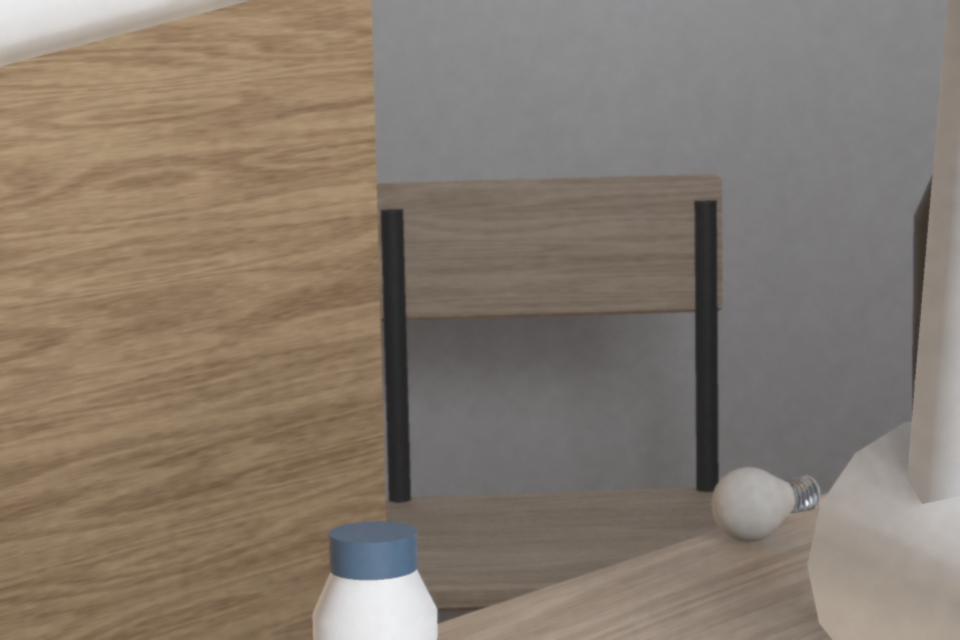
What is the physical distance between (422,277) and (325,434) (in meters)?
1.608

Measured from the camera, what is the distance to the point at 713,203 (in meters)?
3.119

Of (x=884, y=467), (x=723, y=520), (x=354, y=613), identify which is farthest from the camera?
(x=723, y=520)

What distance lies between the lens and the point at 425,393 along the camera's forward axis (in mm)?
3749

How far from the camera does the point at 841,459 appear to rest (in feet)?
12.466

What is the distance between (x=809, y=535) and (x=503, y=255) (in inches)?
75.16

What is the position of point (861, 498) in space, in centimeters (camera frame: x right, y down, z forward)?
(10.6, 5.0, 72.0)

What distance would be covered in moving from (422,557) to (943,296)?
2237 millimetres

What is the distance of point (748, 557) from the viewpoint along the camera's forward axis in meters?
1.193

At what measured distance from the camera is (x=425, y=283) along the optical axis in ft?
10.258

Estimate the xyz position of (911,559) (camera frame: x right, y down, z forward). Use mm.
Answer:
(115, 64, 686)

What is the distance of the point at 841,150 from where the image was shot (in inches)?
146.58

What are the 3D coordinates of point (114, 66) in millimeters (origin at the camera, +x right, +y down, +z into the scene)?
(-194, -135, 1374)

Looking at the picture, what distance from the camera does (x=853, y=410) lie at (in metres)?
3.788

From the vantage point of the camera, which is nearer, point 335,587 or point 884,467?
point 884,467

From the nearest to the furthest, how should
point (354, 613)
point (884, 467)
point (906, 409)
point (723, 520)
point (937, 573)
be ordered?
point (937, 573) < point (884, 467) < point (354, 613) < point (723, 520) < point (906, 409)

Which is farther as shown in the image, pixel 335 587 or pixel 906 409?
pixel 906 409

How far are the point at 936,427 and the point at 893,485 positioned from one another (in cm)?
2.8

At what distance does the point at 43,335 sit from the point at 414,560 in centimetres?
52.5

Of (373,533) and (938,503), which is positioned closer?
(938,503)

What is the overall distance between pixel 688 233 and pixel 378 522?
7.432 ft

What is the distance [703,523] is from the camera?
119.03 inches

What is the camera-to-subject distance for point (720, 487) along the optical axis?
47.81 inches
